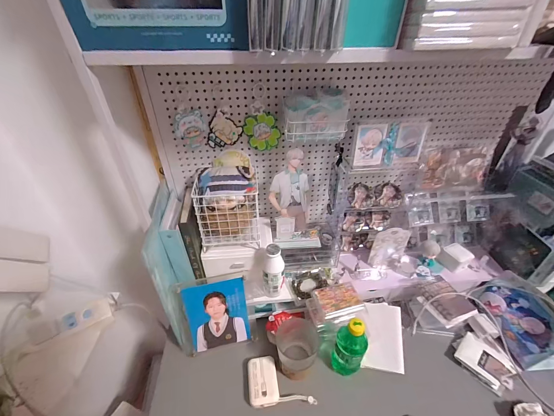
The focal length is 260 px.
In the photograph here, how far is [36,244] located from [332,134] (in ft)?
1.700

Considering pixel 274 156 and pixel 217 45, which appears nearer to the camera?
pixel 217 45

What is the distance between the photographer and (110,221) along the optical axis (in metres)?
0.595

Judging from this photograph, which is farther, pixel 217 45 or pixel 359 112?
pixel 359 112

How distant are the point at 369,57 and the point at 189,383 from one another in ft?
2.222

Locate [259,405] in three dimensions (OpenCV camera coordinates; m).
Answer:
(-0.034, 0.381, 0.501)

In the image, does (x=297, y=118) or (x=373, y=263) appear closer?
(x=297, y=118)

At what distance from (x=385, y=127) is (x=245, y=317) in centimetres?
51.4

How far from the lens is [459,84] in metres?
0.560

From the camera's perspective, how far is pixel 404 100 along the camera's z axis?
22.57 inches

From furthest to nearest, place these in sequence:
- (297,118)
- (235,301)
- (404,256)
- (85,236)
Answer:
1. (404,256)
2. (85,236)
3. (235,301)
4. (297,118)

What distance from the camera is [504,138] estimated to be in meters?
0.660

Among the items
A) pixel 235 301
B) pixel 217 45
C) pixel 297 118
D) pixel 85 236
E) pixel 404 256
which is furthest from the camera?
pixel 404 256

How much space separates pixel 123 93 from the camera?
0.521 m

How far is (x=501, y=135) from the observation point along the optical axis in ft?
2.141

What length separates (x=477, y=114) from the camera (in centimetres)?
61.0

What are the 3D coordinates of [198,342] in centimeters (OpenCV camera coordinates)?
(-17.5, 30.0, 57.6)

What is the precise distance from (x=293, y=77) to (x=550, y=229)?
0.703 m

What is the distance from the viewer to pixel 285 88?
531mm

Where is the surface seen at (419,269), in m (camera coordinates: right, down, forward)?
(0.390, 0.169, 0.709)

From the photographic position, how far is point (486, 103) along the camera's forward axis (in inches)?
23.40

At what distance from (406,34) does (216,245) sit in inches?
20.24

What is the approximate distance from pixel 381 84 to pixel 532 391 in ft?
2.341
